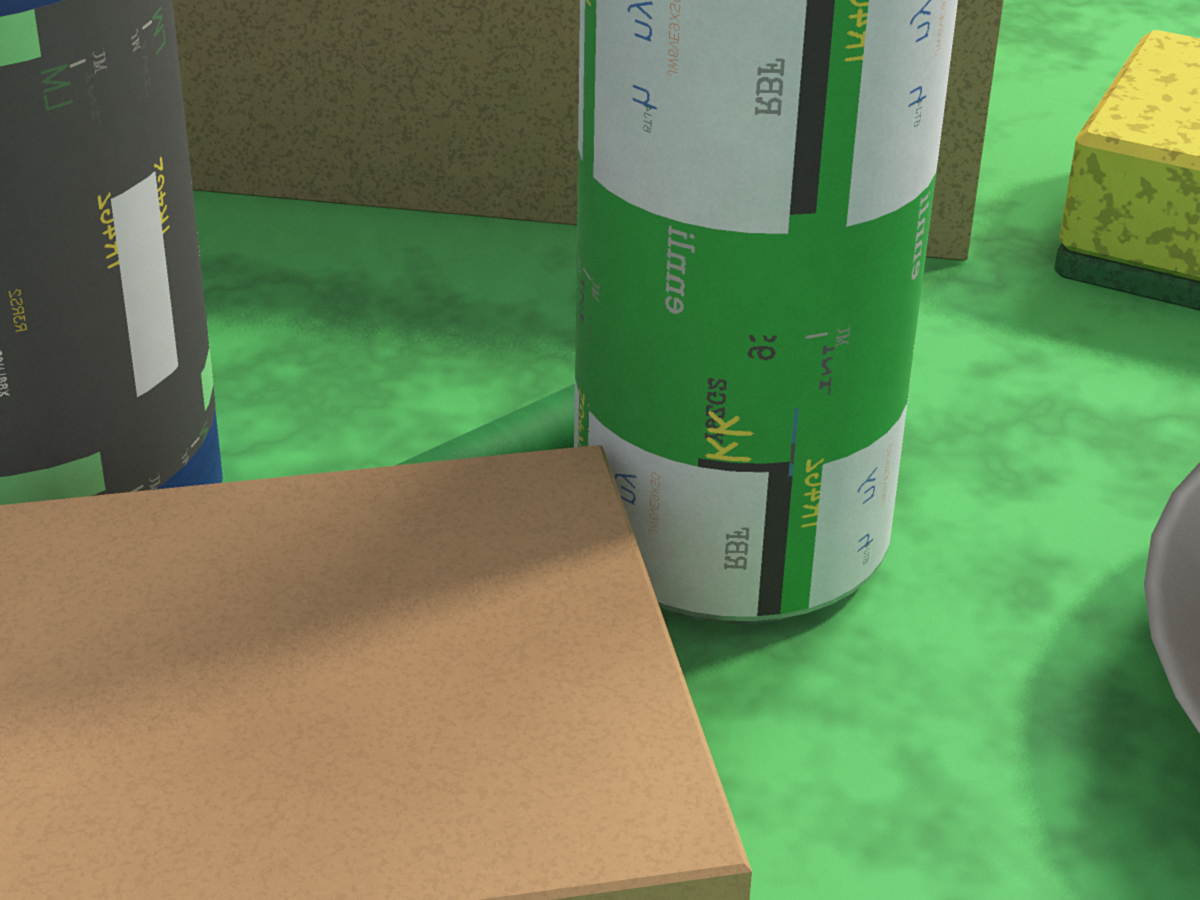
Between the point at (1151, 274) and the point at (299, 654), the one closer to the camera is the point at (299, 654).
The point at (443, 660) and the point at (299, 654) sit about 19 millimetres from each other.
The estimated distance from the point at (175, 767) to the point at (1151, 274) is 237 millimetres.
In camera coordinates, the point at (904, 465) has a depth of 366 millimetres.
